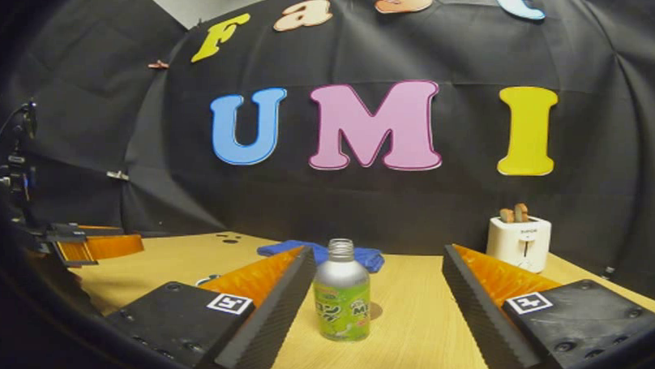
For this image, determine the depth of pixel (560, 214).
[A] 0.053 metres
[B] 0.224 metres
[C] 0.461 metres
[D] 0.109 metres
C
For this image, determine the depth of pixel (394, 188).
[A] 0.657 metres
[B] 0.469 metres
A
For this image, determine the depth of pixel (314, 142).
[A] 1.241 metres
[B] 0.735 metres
B
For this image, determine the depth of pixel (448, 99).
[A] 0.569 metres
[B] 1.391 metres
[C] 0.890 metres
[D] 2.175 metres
A
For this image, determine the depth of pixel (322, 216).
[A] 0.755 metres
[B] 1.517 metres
A
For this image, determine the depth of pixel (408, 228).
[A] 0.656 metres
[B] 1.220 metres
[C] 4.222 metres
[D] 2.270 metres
A
